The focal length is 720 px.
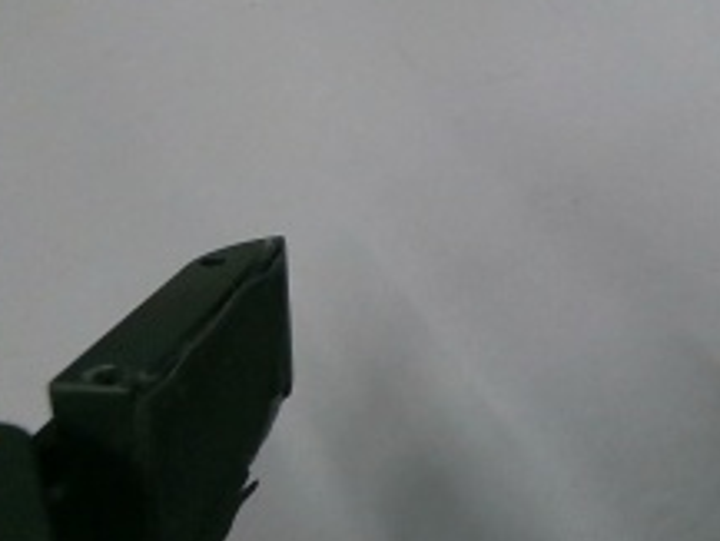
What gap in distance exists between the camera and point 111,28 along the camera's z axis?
196mm

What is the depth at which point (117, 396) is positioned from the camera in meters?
0.063

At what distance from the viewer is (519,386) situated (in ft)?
0.389

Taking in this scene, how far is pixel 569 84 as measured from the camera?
5.94 inches

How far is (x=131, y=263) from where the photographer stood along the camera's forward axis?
0.499 ft

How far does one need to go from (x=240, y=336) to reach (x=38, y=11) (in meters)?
0.166

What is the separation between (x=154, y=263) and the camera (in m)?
0.151

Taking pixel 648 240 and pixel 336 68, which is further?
pixel 336 68

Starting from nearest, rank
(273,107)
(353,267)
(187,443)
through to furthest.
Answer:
1. (187,443)
2. (353,267)
3. (273,107)

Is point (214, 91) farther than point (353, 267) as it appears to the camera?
Yes

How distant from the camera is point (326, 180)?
15.2 cm

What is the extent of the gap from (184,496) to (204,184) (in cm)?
10.0

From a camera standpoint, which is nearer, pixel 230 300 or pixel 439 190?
pixel 230 300

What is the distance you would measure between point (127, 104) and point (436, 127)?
74 mm

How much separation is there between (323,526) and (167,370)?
5.9 centimetres

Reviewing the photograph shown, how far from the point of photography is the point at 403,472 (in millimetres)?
116

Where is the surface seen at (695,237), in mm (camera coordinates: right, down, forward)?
(61, -6, 124)

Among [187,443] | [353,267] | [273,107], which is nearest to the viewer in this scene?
[187,443]

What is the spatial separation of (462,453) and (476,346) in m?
0.018

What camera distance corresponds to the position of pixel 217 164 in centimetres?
16.2

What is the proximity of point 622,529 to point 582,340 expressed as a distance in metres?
0.031

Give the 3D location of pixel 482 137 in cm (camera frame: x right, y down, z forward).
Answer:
(2.6, -2.8, 14.8)

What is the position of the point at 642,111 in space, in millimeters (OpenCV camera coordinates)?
(59, -33, 142)
